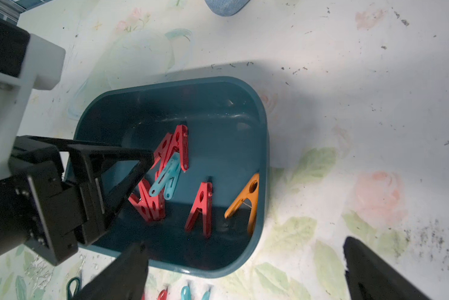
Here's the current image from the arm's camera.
the light blue clothespin at 167,179 horizontal offset from tool tip - Left: 4 inches.
the dark teal storage box at 128,117 sideways correction - Left: 6 inches.
the red clothespin at 203,200 left or right of hand - Left.
the red clothespin at 203,200 approach-axis distance ahead of gripper - 5 inches.
